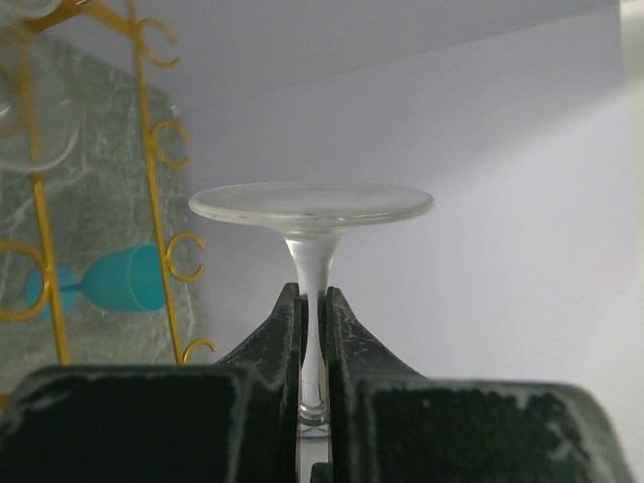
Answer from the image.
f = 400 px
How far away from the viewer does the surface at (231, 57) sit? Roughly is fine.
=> 702 millimeters
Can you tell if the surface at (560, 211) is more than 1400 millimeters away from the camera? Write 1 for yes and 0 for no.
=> 0
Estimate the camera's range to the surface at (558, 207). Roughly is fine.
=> 713 millimeters
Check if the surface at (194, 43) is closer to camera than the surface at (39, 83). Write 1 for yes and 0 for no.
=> 0
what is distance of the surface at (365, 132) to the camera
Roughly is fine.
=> 792 millimeters
